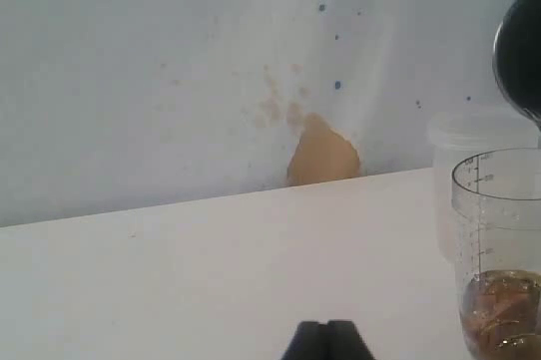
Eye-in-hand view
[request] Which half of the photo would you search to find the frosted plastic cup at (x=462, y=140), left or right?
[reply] Right
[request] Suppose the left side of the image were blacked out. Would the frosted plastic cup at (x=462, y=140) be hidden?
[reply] No
